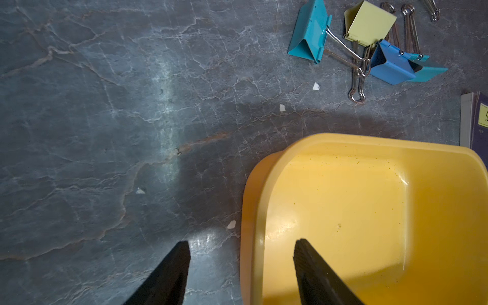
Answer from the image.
If I flick the blue clip @ (392,69) sideways toward whichever left-or-right border of the image is closest, does it go left or right?
Answer:
Right.
Would shifting the teal binder clip @ (312,31) a little to the right in the picture bring it closer to the blue clip @ (392,69) there?
Answer:
Yes.
